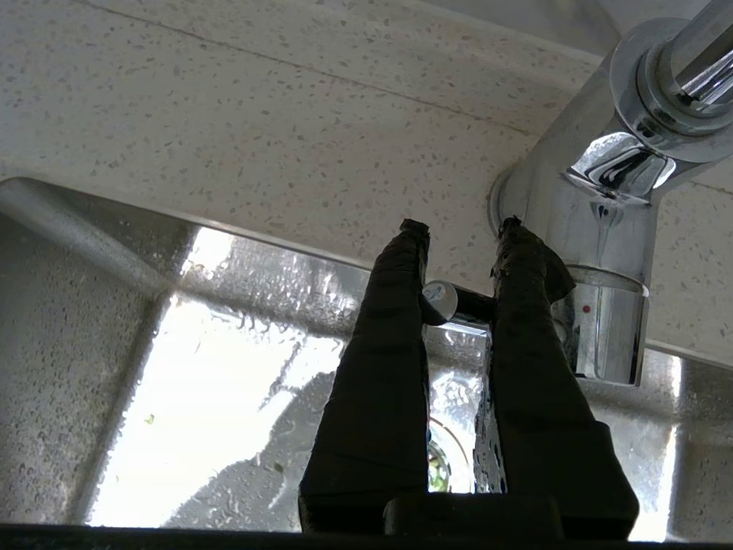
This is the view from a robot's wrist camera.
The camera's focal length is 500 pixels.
Can you tell if point (355, 74) is closer to the camera than point (634, 303)?
Answer: No.
What's the z-distance of point (643, 129) from the camera? Reply in plain English.
Answer: In this image, the depth of point (643, 129) is roughly 5.6 in.
Verify: point (481, 196) has smaller depth from the camera than point (609, 346).
Answer: No.
